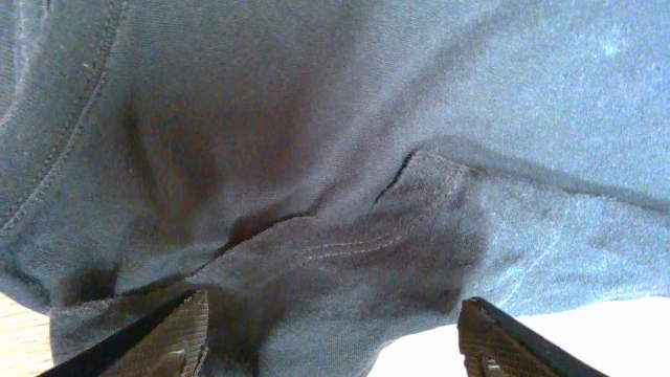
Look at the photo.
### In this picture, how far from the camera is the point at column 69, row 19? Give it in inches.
3.8 inches

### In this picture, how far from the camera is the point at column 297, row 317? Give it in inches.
5.2 inches

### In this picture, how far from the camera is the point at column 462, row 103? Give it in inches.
4.6 inches

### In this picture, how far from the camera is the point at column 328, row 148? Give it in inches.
4.6 inches

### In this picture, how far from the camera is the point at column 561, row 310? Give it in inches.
5.9 inches

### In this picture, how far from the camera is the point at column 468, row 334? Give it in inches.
3.6 inches

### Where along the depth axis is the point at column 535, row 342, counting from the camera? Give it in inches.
2.6 inches

